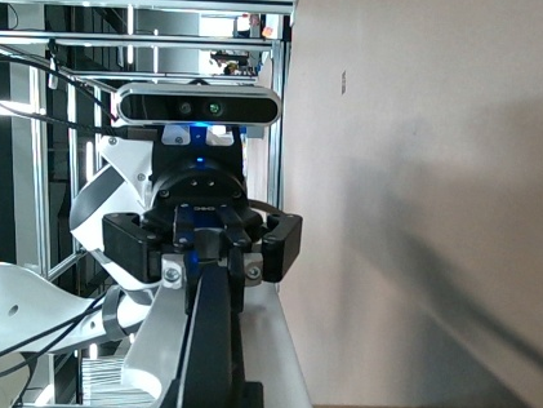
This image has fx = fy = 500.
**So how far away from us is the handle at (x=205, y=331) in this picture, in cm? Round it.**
The z-distance from the camera to the handle at (x=205, y=331) is 17 centimetres.

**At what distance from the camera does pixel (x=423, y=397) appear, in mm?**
Along the camera's viewing axis, pixel (x=423, y=397) is 375 millimetres out.

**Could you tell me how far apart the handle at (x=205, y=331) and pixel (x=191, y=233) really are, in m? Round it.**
In the real scene, the handle at (x=205, y=331) and pixel (x=191, y=233) are separated by 0.10 metres, point to point.

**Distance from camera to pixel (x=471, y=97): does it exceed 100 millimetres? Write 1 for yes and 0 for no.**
1

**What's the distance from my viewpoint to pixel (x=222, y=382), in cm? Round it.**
The z-distance from the camera to pixel (x=222, y=382) is 14 centimetres.

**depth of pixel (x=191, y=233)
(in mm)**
From the viewpoint of this photo, pixel (x=191, y=233) is 259 millimetres away.

